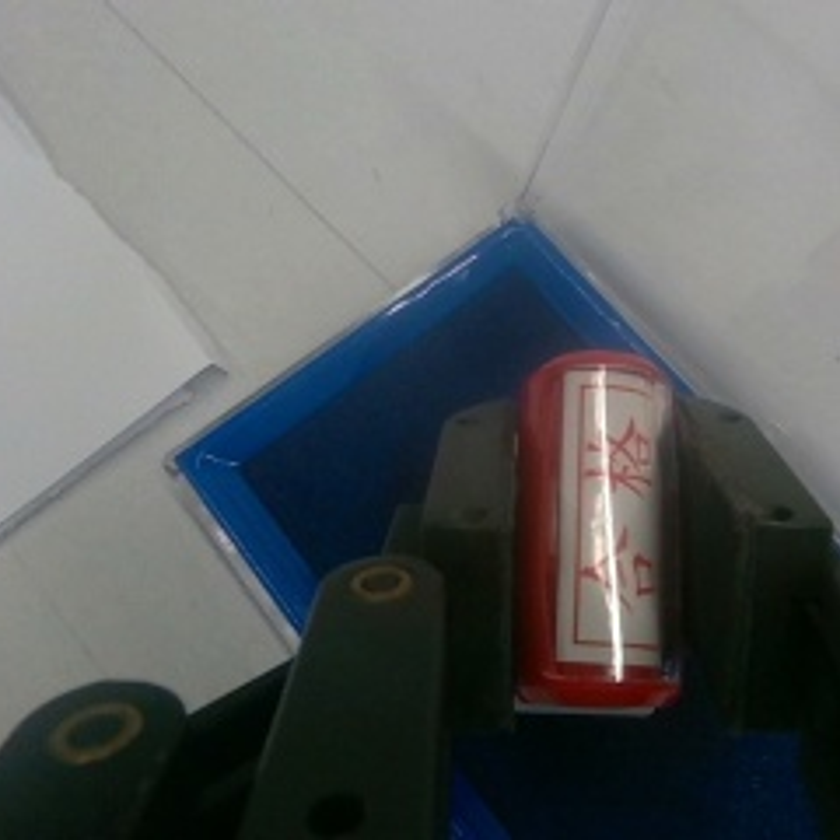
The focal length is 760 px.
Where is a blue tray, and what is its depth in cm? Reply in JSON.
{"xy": [306, 467], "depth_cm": 13.8}
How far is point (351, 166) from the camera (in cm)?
17.8
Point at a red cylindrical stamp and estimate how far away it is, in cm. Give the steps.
Pixel: (593, 561)
Edge pixels: (598, 351), (598, 708)
Size in pixels = 708 − 351 = 357 px
Real size ≈ 4.3 cm
Depth = focal length × real size / size in pixels = 760 × 4.3 / 357 = 9.2 cm
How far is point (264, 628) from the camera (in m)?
0.143
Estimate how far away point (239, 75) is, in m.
0.186
